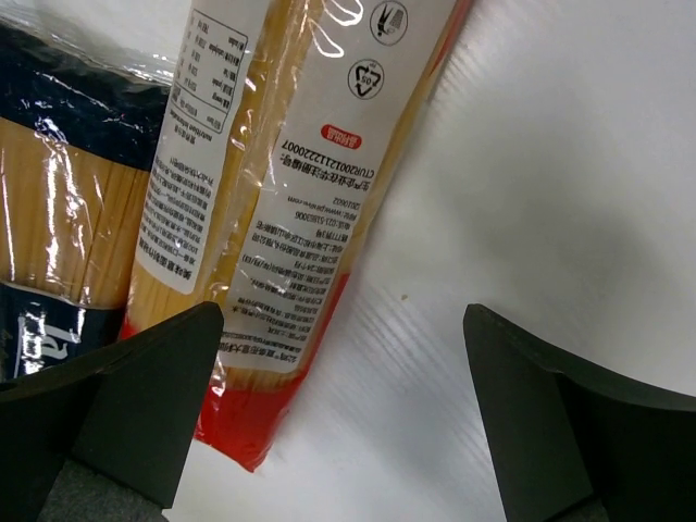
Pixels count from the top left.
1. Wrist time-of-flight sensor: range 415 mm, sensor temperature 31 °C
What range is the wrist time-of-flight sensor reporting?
415 mm
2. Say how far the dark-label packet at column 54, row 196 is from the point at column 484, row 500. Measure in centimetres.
22.1cm
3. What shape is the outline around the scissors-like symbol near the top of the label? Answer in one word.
Circle
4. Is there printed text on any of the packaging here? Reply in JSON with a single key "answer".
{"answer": "yes"}
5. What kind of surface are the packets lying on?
A plain, pale white surface
